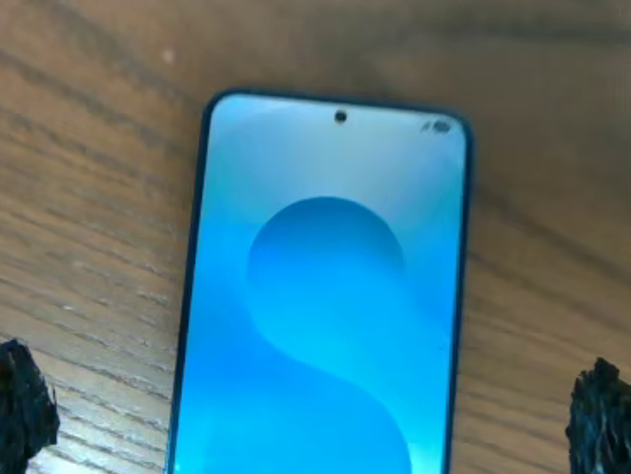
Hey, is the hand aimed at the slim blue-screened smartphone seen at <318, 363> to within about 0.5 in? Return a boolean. false
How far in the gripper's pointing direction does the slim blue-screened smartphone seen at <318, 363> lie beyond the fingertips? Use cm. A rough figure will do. about 4 cm
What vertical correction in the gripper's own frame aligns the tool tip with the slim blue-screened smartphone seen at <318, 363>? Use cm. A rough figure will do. down: 3 cm
